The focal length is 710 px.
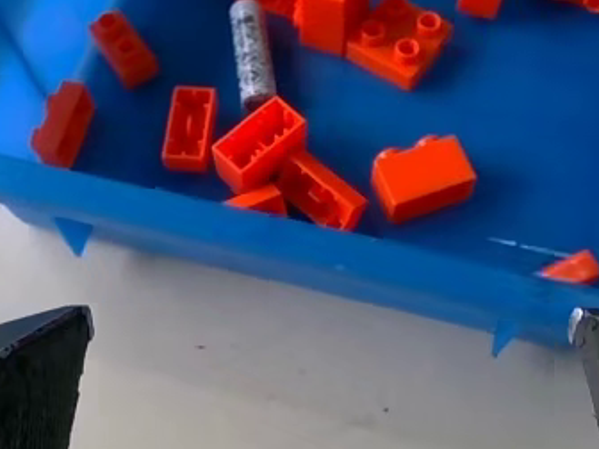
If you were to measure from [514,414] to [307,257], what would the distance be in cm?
8.7

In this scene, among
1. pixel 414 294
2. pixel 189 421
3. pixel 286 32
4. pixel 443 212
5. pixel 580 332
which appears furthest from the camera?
pixel 286 32

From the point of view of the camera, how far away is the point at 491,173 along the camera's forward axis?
0.24m

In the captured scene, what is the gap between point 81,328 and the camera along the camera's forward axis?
0.09 meters

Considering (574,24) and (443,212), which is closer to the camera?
(443,212)

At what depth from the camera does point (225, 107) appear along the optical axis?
255 mm

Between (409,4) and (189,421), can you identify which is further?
(409,4)

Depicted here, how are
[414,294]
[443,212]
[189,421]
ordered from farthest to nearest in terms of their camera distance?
[443,212], [189,421], [414,294]

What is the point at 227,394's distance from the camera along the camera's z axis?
21.3cm

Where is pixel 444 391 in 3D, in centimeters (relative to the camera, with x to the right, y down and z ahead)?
(4.5, 5.2, 21.5)

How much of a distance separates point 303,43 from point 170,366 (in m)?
0.13

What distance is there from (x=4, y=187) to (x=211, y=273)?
72 mm

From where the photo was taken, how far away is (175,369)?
0.22 meters

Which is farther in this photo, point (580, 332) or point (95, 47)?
point (95, 47)

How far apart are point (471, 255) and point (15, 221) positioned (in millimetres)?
156

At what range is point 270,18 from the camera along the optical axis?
0.27 m

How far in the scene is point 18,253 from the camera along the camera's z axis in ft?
0.77

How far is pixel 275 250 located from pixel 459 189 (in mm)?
79

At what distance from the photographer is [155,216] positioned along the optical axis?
0.18m

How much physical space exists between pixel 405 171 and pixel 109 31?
118 mm

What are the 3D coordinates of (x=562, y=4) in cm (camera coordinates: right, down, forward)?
(10.0, -8.3, 27.5)

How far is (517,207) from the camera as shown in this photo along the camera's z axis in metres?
0.24

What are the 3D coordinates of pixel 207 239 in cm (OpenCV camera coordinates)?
(-2.4, 0.4, 18.1)
